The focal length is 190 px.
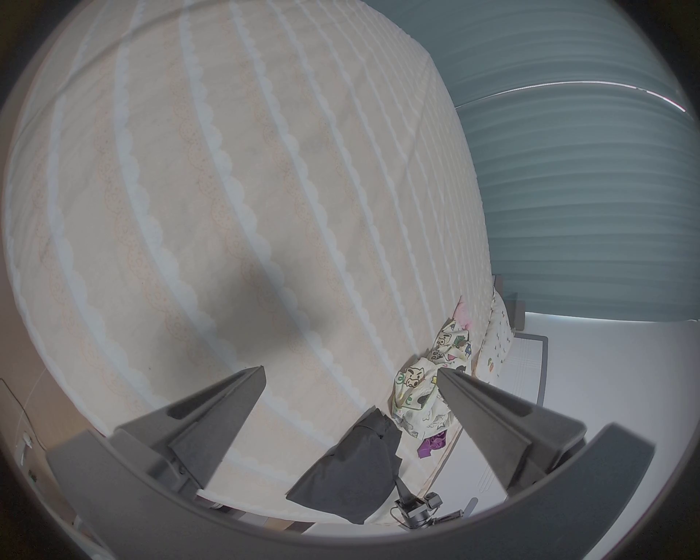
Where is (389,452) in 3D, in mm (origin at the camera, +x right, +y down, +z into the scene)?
(78, 328, 278)

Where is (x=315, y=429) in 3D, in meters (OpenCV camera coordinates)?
(-0.043, 0.194, 0.205)

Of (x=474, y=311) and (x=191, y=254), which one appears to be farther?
(x=474, y=311)

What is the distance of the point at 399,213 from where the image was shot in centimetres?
30.5

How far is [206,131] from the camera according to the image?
0.114 m

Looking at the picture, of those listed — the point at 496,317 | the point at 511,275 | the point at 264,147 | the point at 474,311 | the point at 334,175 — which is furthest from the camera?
the point at 511,275

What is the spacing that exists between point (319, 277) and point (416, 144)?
37.6cm

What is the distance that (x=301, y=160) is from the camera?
182 mm

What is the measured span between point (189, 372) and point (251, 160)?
7.67 inches

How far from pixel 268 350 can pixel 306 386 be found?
0.068m

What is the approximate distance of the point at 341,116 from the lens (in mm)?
212

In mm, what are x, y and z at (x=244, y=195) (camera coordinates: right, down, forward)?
(-93, -75, 147)

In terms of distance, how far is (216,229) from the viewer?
13.4 cm

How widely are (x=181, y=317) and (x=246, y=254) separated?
7.5cm

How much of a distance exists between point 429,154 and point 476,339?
82.9 cm

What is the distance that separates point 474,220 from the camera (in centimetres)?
72.5

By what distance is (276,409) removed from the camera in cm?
17.2

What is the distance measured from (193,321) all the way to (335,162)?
0.744ft

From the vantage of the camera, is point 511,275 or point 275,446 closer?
point 275,446

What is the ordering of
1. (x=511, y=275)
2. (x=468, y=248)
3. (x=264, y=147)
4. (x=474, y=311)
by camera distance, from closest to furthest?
(x=264, y=147) < (x=468, y=248) < (x=474, y=311) < (x=511, y=275)

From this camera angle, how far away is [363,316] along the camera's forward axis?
255mm

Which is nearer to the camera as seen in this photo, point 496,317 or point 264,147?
point 264,147

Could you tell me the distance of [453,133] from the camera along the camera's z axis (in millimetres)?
587
